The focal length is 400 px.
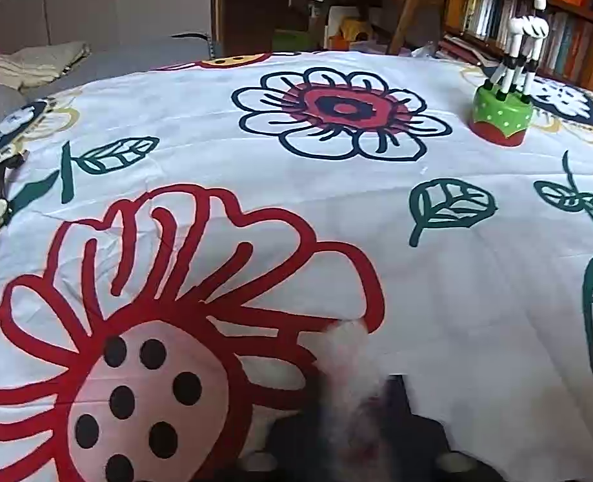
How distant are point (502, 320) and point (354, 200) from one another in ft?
0.30

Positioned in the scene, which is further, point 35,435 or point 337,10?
point 337,10

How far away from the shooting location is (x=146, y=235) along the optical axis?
0.18 m

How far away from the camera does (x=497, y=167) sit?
227mm

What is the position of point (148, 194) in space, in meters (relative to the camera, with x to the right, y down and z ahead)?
(-0.080, -0.026, 0.204)

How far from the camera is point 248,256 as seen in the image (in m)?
0.17

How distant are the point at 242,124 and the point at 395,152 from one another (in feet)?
0.34

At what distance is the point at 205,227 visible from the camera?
0.18m

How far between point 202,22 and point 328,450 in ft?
11.49

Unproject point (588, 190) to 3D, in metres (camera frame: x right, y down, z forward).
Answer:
(0.198, -0.041, 0.219)

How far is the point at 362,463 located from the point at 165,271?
10.9cm

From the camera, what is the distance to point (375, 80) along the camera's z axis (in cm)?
32.1

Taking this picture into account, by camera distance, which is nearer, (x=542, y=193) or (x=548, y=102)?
(x=542, y=193)

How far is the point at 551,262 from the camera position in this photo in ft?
0.55

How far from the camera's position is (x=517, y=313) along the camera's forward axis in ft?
0.48

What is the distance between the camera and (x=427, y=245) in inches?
6.83

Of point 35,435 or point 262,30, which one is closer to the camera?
point 35,435
